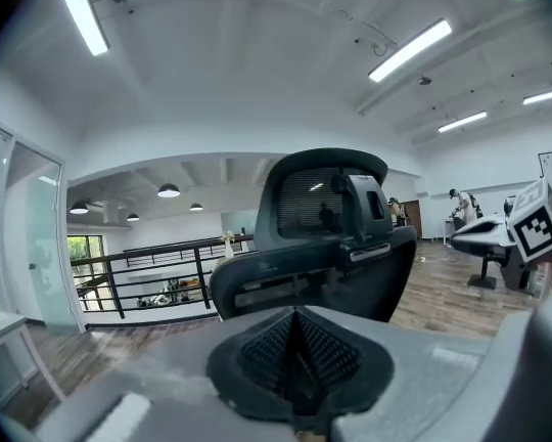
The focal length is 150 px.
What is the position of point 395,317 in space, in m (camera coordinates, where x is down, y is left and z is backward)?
(1.015, -1.232, -1.175)

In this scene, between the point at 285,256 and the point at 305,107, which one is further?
the point at 305,107

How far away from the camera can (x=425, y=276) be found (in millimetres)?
1771

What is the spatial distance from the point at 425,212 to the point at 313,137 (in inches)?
169.82

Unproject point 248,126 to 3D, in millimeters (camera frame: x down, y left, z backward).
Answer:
(-1411, 419, -2109)

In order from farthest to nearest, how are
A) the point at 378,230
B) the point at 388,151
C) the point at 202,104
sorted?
the point at 388,151
the point at 202,104
the point at 378,230

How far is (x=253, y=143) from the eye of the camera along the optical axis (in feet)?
6.96

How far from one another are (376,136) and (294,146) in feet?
7.30

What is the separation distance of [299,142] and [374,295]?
8.139 ft

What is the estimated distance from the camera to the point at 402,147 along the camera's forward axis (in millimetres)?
3206

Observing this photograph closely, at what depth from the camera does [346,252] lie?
0.722ft

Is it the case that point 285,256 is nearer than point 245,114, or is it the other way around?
point 285,256

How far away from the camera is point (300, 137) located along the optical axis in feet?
7.70

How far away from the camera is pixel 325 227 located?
28.7cm

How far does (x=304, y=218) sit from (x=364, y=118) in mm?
3915

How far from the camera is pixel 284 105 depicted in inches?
89.52

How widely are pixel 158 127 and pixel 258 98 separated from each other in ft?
5.08

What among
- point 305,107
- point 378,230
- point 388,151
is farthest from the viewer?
point 388,151

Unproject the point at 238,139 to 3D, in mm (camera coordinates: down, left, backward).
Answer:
(-1164, 544, -2064)

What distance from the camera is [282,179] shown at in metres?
0.30

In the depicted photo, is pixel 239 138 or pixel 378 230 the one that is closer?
pixel 378 230

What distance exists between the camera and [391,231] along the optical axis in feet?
0.70

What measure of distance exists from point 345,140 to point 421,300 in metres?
2.90
